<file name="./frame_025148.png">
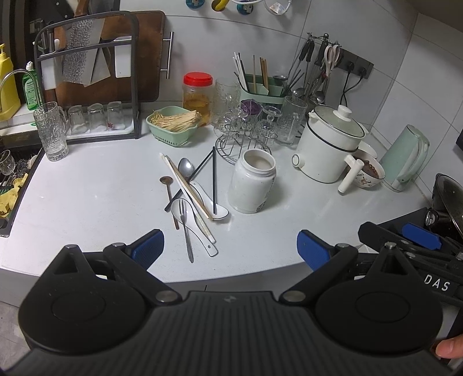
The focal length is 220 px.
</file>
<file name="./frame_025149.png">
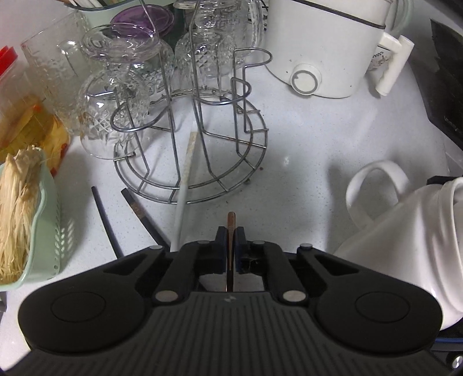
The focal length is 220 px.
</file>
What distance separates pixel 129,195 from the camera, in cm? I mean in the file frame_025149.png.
Approximately 19.0cm.
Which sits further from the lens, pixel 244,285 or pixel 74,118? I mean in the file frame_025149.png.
pixel 74,118
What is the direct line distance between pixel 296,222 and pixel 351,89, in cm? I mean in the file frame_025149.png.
Looks like 22.6cm.
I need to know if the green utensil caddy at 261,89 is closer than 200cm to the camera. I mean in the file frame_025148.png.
yes
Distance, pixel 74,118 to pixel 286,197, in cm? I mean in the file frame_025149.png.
Around 26.6cm, point to point.
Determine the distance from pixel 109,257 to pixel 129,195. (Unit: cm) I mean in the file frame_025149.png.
About 6.1cm, straight-line.
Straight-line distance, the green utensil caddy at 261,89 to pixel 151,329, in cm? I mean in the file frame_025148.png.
73.1cm or so.
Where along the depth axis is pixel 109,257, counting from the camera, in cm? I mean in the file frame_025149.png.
Roughly 16.1cm from the viewpoint.
